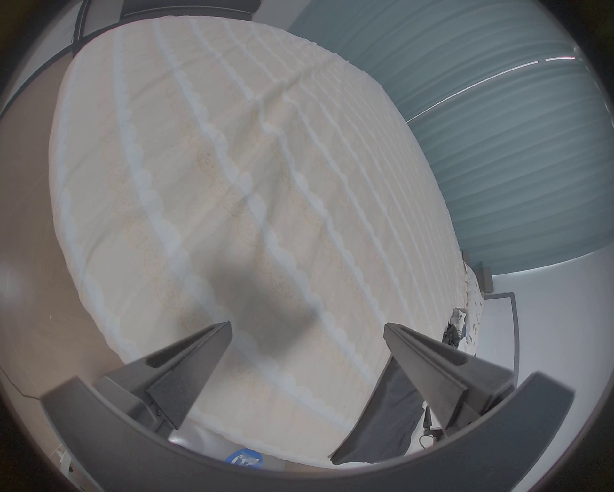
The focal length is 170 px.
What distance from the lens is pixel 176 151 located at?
0.356 feet

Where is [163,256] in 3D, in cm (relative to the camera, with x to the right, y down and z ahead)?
(-10.2, 0.8, 9.6)

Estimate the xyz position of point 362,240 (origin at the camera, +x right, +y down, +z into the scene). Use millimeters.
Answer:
(81, -8, 234)

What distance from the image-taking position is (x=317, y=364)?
15.1 centimetres

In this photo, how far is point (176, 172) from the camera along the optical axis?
10.8cm

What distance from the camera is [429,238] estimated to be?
465 millimetres

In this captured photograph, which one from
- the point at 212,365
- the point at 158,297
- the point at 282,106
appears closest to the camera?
the point at 212,365

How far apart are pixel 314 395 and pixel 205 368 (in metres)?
0.142

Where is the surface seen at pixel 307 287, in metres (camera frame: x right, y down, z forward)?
(0.001, 0.042, 0.164)

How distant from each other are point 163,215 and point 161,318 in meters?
0.075

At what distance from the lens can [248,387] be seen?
0.109 m

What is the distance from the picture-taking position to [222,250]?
0.401 feet

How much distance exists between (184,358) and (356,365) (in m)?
0.210

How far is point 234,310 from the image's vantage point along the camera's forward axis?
0.119 metres

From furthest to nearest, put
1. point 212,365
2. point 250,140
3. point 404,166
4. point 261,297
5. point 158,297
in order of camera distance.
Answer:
point 404,166
point 250,140
point 261,297
point 158,297
point 212,365

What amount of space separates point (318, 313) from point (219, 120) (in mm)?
229

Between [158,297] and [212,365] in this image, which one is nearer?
[212,365]

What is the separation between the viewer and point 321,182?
0.207m

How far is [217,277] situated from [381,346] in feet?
0.826

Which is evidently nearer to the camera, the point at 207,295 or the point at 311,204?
the point at 207,295

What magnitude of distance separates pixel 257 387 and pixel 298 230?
0.153 meters

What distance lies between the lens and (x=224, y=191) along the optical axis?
0.131 m

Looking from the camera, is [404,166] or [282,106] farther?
[404,166]
